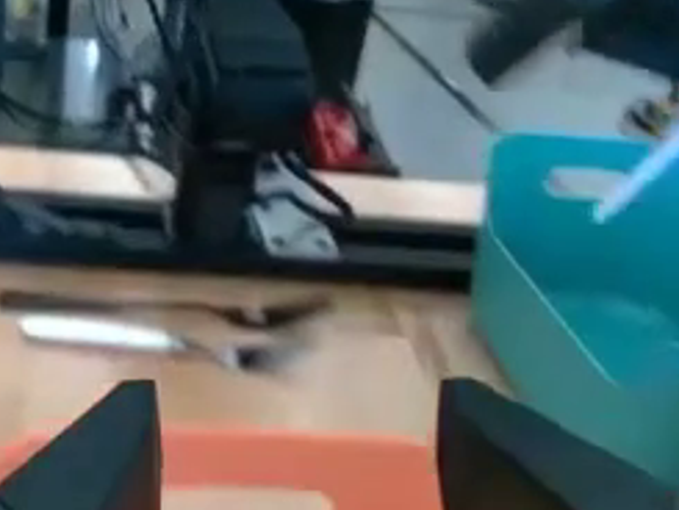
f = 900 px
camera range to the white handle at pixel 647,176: 61.7 centimeters
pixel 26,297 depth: 52.3 centimeters
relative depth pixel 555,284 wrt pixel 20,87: -209.0 centimeters
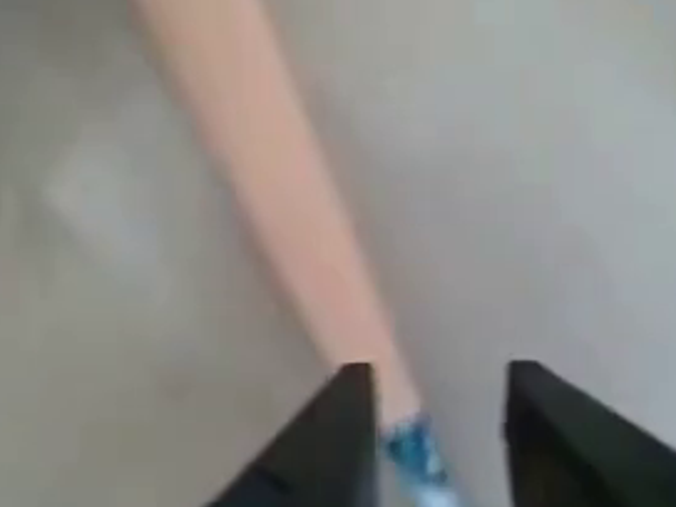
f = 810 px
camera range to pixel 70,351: 13.7 centimeters
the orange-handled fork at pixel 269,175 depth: 12.5 centimeters
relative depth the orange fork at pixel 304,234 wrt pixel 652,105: -2.2 centimeters
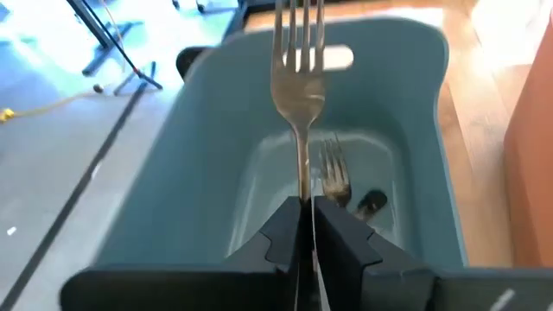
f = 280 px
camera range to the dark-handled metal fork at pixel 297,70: 10.8 centimeters
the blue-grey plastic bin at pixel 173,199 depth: 18.2 centimeters
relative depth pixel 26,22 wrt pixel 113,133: 99.6 centimeters
